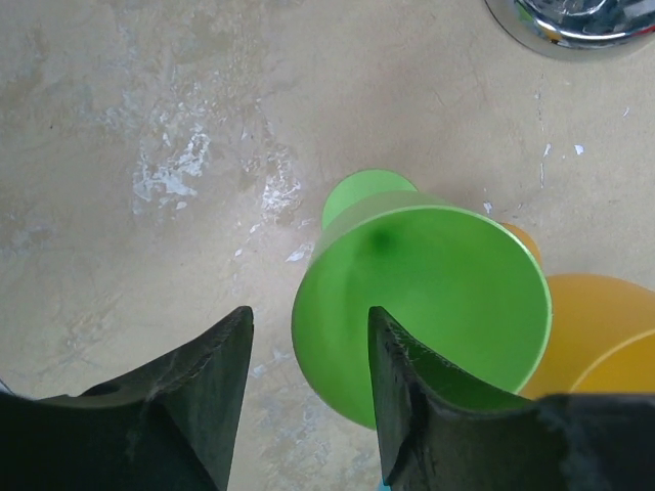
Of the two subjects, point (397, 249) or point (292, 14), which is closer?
point (397, 249)

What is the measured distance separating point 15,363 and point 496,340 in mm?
376

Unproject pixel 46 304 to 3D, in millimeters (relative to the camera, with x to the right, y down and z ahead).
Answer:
(-226, 44, 311)

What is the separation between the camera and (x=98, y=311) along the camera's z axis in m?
0.312

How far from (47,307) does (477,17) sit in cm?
37.8

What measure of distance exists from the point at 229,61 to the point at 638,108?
0.903ft

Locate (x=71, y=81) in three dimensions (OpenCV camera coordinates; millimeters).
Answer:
(-177, -113, 266)

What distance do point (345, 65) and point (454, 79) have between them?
0.073 meters

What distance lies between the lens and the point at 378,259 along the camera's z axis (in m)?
0.230

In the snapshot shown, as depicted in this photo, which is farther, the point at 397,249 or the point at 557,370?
the point at 397,249

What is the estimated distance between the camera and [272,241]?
0.295 m

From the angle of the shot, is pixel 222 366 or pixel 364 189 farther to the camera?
pixel 364 189

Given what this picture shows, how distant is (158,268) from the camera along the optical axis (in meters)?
0.302

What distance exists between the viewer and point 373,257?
0.759ft

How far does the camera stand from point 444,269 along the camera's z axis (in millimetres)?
183

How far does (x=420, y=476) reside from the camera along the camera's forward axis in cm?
6.8

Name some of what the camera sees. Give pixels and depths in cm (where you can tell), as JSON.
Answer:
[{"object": "orange glass", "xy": [604, 327]}, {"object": "green wine glass", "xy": [440, 297]}, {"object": "worktop", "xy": [123, 123], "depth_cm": 27.3}, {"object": "wine glass rack", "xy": [578, 20]}]

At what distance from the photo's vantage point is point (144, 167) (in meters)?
0.281
